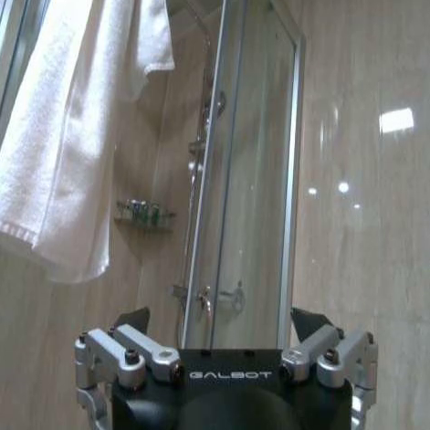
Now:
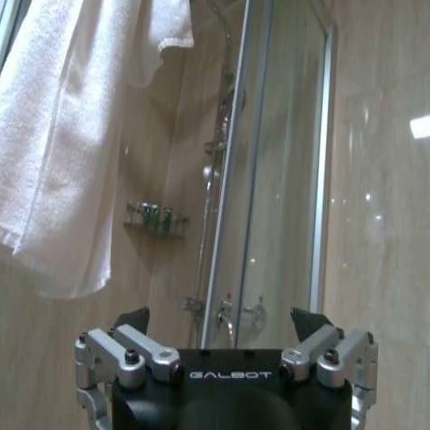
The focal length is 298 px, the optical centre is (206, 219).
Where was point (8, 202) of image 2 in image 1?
[26, 206]
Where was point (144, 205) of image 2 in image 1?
[133, 202]
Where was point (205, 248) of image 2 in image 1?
[191, 240]
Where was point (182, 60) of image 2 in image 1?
hidden
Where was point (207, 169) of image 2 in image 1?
[192, 164]
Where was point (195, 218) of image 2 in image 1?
[181, 212]
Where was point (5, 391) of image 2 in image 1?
[10, 375]
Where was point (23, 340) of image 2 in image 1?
[25, 329]
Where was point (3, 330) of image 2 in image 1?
[6, 319]
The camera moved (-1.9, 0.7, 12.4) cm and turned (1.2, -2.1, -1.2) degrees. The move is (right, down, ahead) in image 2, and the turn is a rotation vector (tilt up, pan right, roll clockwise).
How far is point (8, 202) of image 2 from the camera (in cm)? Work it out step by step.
In image 1: (26, 206)
Lens distortion: small
Corrected for the turn = (26, 206) rotated by (-1.2, 2.1, 1.2) degrees = (41, 209)
Shift in x = 41 - 8 = 33 px
Pixels from centre = 41 - 206 = -165 px
Depth = (focal length * move right - pixels from centre * move ahead) / shift = (298 * (-1.9) - (-165) * 12.4) / 33 = (-566.2 - (-2046)) / 33 = 1479.8 / 33 = 44.8 cm
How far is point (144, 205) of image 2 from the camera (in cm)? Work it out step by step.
In image 1: (133, 202)
Lens distortion: small
Corrected for the turn = (133, 202) rotated by (-1.2, 2.1, 1.2) degrees = (145, 207)
Shift in y = 207 - 205 = 2 px, too small to triangulate
Depth by eye ≈ 144.9 cm
